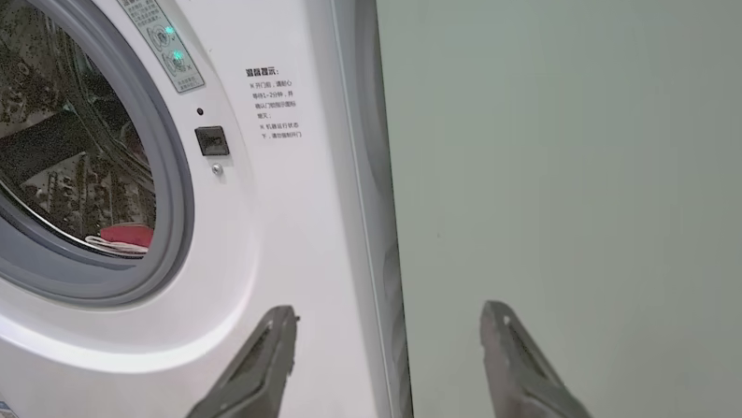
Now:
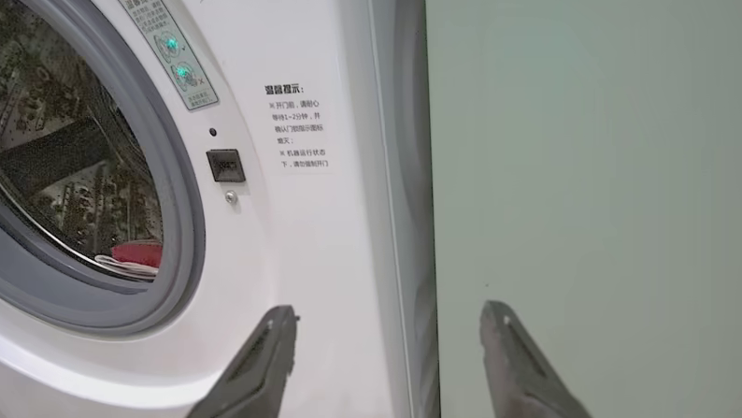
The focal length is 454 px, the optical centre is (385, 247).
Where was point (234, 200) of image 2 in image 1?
[219, 171]
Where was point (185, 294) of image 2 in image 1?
[176, 261]
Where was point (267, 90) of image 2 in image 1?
[248, 72]
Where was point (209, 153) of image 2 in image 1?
[197, 130]
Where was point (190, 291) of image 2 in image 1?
[180, 259]
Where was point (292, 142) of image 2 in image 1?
[270, 117]
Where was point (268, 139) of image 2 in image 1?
[249, 115]
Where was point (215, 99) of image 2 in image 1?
[202, 82]
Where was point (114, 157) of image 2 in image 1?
[94, 148]
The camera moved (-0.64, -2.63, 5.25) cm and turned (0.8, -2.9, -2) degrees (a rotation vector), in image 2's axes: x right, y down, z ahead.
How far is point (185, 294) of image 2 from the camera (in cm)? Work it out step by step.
Match in image 1: (176, 261)
Lens distortion: small
Without the rotation = (176, 261) rotated by (-0.8, 2.9, 2) degrees = (203, 260)
Shift in y = 260 - 294 = -34 px
Pixels from centre = 260 - 247 = 13 px
Depth = (focal length × move down - pixels from centre × move ahead) / shift = (454 × (-2.63) - 13 × 5.25) / (-34) = (-1194.02 - 68.25) / (-34) = -1262.27 / (-34) = 37.1 cm
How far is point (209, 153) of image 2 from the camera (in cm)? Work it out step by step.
Match in image 1: (197, 130)
Lens distortion: small
Without the rotation = (197, 130) rotated by (-0.8, 2.9, 2) degrees = (228, 133)
Shift in y = 133 - 153 = -20 px
Pixels from centre = 133 - 247 = -114 px
Depth = (focal length × move down - pixels from centre × move ahead) / shift = (454 × (-2.63) - (-114) × 5.25) / (-20) = (-1194.02 - (-598.5)) / (-20) = -595.52 / (-20) = 29.8 cm
